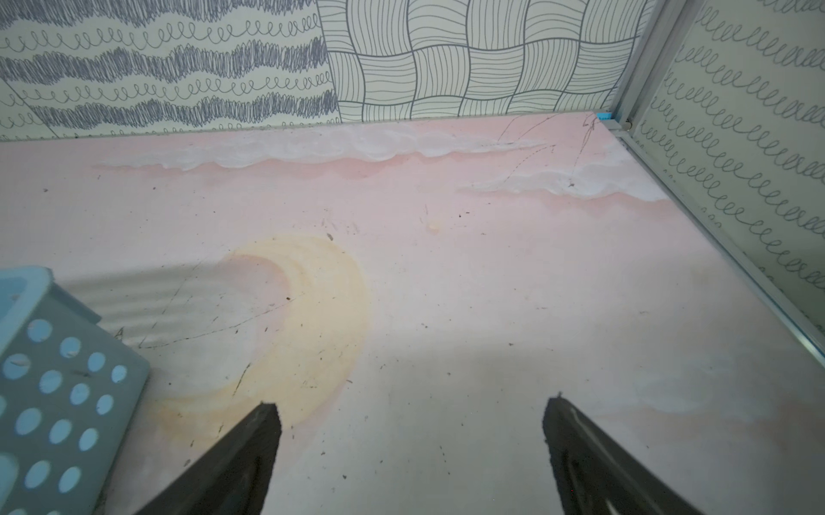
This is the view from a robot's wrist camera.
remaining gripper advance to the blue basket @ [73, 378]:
3cm
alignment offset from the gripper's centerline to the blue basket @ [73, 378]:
left 15cm / down 2cm
